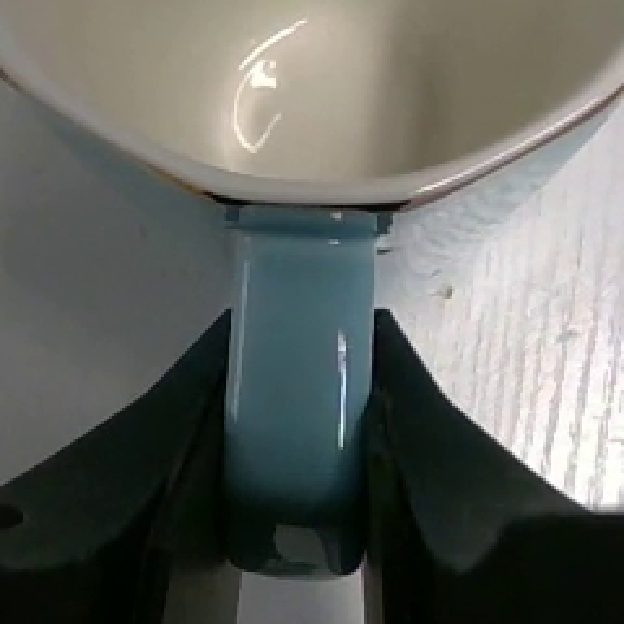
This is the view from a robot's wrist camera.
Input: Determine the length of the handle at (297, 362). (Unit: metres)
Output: Somewhere around 0.038 metres.
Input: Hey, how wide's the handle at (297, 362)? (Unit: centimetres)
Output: I'd say 1.5 centimetres.
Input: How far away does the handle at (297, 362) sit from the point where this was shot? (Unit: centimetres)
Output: The camera is 10.6 centimetres from the handle at (297, 362).
